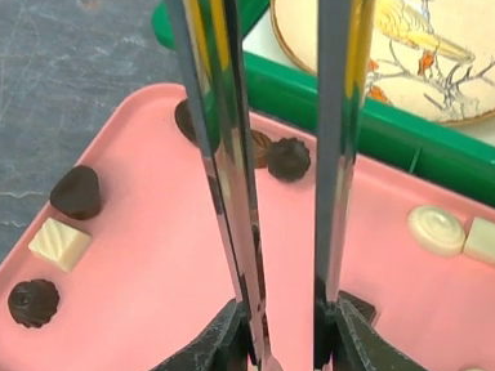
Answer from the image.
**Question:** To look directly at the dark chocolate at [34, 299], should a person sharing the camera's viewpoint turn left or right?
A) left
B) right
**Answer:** A

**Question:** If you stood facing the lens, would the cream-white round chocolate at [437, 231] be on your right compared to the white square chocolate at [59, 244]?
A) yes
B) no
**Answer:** B

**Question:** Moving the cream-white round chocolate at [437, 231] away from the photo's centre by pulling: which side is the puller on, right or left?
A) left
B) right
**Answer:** B

